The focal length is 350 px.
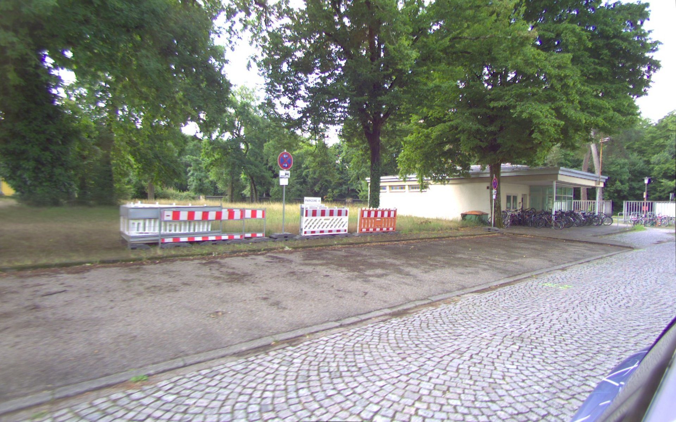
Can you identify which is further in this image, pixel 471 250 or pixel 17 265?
pixel 471 250

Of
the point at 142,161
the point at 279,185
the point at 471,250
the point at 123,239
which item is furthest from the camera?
the point at 279,185

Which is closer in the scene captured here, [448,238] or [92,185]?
[448,238]

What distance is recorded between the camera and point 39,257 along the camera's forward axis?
751cm

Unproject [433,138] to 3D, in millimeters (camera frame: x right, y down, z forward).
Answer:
(6001, -3946, 20880)

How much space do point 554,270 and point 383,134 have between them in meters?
9.34

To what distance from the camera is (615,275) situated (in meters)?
8.34

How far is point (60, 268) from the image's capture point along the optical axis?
6.93 meters

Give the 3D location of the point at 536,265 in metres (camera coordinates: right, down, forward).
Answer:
(5.41, 1.51, 9.34)

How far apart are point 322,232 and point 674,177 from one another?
7702 cm

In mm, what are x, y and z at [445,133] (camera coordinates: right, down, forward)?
(6686, -4211, 20887)

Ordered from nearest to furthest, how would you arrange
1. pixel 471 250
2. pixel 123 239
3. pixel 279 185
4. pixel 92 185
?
pixel 123 239 < pixel 471 250 < pixel 92 185 < pixel 279 185

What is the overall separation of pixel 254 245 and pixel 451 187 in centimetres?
2171

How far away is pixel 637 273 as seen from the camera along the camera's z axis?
8454 mm

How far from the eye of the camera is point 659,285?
279 inches

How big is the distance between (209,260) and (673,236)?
26090 millimetres

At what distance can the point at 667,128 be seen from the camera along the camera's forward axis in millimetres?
65326

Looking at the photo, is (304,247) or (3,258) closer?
(3,258)

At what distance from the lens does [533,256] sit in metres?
10.8

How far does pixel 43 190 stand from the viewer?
10.2 metres

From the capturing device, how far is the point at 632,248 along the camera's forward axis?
46.6 ft

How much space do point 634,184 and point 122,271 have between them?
82.2 meters

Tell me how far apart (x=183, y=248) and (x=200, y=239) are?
90 centimetres
